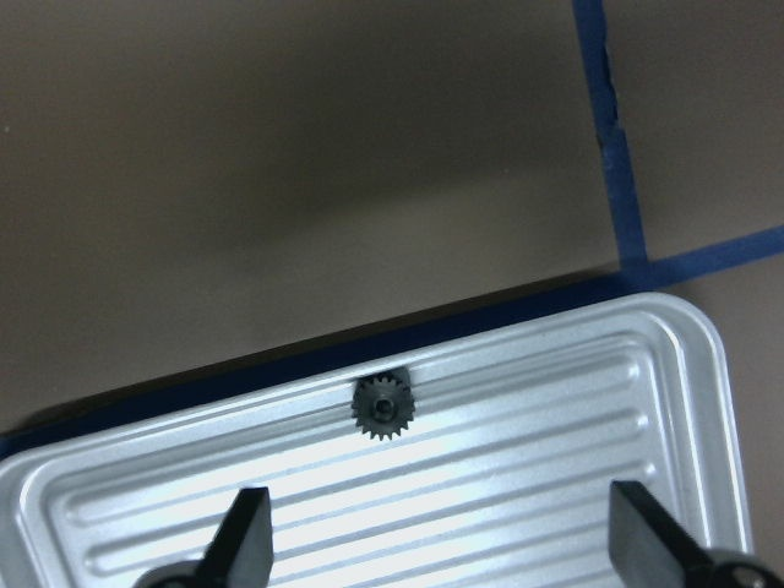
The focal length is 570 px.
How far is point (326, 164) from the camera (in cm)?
19.1
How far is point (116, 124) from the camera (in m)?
0.185
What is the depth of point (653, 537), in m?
0.120
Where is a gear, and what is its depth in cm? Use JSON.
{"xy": [382, 404], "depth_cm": 19.1}
